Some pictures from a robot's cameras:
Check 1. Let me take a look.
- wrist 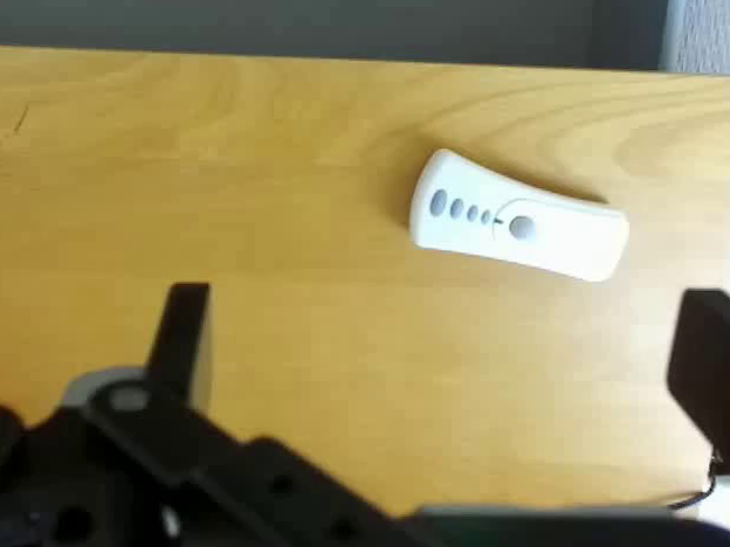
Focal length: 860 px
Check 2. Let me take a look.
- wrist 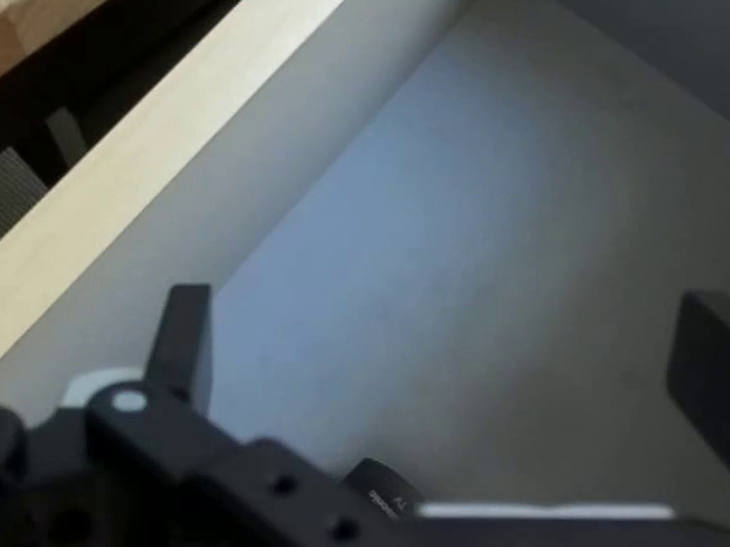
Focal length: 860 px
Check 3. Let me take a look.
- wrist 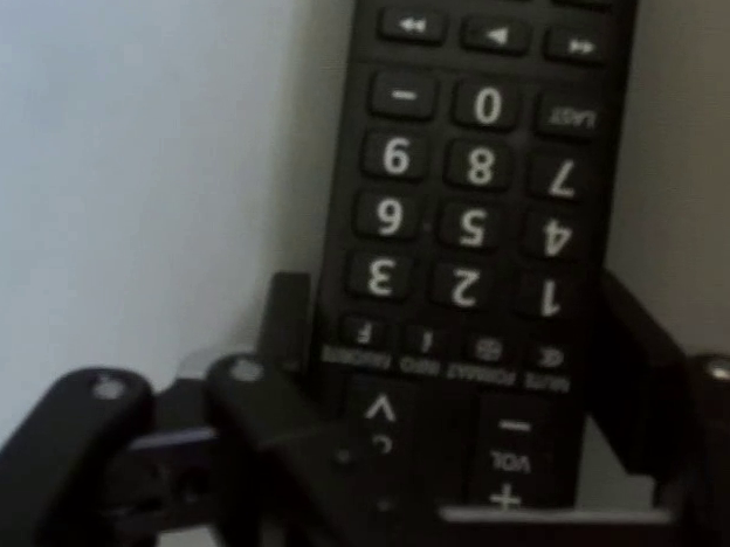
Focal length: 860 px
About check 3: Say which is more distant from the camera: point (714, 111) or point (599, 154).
Point (714, 111), I'd say.
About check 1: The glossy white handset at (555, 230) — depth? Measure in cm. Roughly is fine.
The depth is 54cm.
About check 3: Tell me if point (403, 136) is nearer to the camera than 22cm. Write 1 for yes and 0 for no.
1
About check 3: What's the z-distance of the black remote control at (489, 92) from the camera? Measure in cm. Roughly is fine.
It's about 14cm away.
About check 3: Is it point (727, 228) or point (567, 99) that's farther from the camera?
Farther: point (727, 228)
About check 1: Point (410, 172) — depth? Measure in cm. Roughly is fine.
55cm from the camera.
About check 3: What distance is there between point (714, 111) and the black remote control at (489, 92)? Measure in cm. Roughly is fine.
That's roughly 6cm.
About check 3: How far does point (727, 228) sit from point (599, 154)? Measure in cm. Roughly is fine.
5cm
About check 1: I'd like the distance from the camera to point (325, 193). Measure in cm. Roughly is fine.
55cm, roughly.
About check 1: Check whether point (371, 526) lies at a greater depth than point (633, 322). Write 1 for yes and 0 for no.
0
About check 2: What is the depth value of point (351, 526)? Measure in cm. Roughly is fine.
About 9cm from the camera.
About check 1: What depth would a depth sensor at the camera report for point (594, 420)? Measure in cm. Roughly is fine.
Point (594, 420) sits about 61cm away.
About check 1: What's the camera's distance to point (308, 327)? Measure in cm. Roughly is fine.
It's roughly 57cm from the lens.
